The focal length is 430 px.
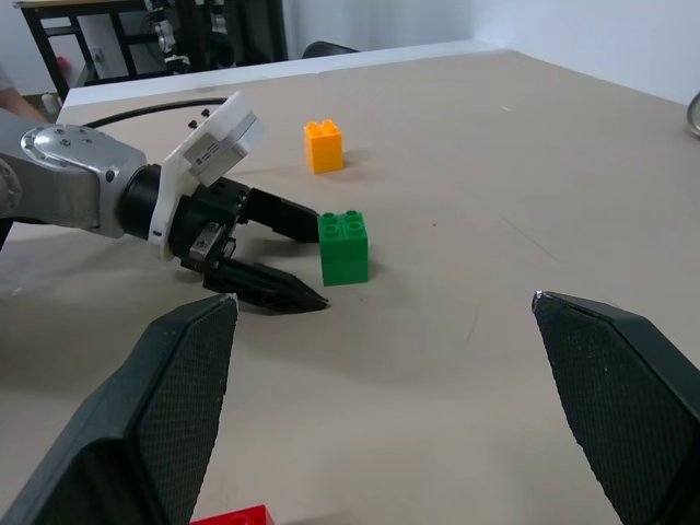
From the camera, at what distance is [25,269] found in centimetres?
31.7

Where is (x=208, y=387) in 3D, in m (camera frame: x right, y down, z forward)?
(-0.026, 0.024, 0.083)

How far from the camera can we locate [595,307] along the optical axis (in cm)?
8.2

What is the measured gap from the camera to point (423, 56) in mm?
811

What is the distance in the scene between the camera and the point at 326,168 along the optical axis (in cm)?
42.3

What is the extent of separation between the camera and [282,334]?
0.248 metres

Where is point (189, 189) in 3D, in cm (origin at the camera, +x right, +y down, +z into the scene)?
(-9.3, -4.3, 25.7)

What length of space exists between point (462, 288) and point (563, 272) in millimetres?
71

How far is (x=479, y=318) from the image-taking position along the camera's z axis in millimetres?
252

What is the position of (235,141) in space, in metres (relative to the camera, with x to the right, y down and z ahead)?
(-0.060, -0.066, 0.239)

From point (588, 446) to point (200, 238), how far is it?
0.742 feet

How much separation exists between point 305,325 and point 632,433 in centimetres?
19.8

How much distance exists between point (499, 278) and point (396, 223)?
0.094 metres

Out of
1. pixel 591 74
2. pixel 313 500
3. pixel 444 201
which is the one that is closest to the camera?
pixel 313 500

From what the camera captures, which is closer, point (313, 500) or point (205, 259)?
point (313, 500)

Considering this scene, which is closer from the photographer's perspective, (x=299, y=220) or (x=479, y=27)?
(x=299, y=220)

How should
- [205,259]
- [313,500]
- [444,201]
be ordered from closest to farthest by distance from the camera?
[313,500] → [205,259] → [444,201]

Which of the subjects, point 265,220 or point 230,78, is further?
point 230,78

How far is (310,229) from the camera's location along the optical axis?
1.062 ft

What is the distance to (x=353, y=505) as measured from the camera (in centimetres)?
17.1

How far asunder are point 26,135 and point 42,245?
12.5 cm

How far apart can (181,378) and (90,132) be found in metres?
0.262

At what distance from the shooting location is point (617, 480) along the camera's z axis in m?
0.071
